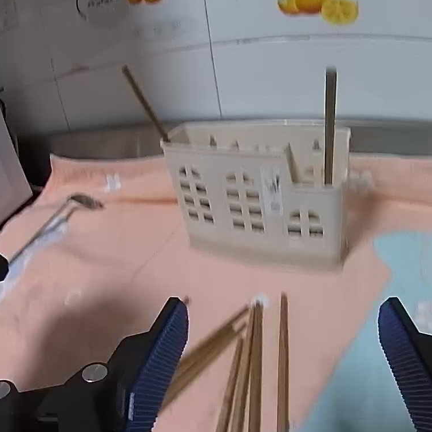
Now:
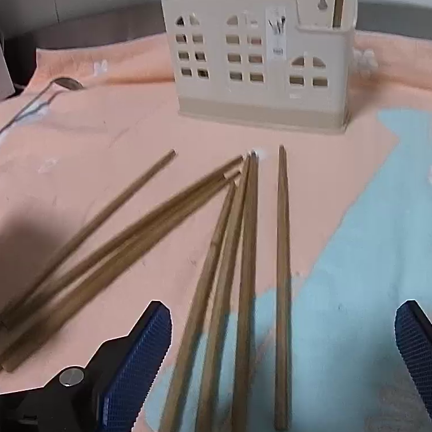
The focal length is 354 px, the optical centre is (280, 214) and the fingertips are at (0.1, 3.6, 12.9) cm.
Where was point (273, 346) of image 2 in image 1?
out of view
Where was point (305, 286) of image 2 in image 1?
out of view
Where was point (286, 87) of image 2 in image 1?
[285, 237]
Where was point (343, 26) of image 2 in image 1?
[334, 182]
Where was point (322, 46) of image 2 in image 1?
[316, 201]
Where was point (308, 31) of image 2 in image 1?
[301, 190]
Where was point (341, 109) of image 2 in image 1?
[337, 251]
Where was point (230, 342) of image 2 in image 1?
out of view
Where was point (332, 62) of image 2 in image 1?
[325, 215]
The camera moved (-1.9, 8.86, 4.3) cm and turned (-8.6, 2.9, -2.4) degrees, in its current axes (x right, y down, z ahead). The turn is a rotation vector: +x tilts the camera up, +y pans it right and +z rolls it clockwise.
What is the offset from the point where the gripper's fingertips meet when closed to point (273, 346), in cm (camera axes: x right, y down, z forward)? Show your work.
In image 1: out of view, so can't triangulate
Estimated depth ~ 18.2 cm
Right of the camera ~ -0.4 cm
Down from the camera ~ 7.1 cm
Offset = (right, down, depth) - fingertips = (-0.4, 7.1, 18.2) - (0.1, 3.6, 12.9) = (-0.5, 3.5, 5.3) cm
Would closing now pinch that exact spot? no
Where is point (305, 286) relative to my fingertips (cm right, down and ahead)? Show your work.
In image 1: out of view, so can't triangulate
Estimated depth ~ 21.1 cm
Right of the camera = (x - centre x) * depth / focal length = (305 - 280) * 21.1 / 354 = 1.5 cm
Down from the camera = (y - centre y) * depth / focal length = (286 - 214) * 21.1 / 354 = 4.3 cm
Offset = (right, down, depth) - fingertips = (1.5, 4.3, 21.1) - (0.1, 3.6, 12.9) = (1.4, 0.7, 8.2) cm
Would closing now pinch that exact spot? no
